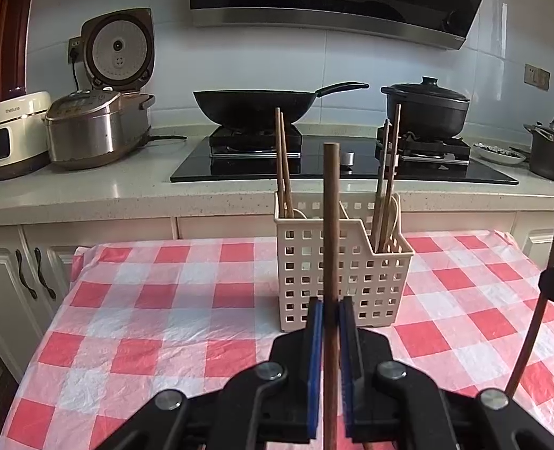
Which is nearest the camera out of the brown wooden chopstick at (331, 207) and the white perforated utensil basket at (349, 276)?
Answer: The brown wooden chopstick
Which is nearest the camera out of the point at (272, 372) and the table at (131, 355)?
Answer: The point at (272, 372)
Which is nearest the camera out of the point at (535, 83) and the point at (167, 223)?
Answer: The point at (167, 223)
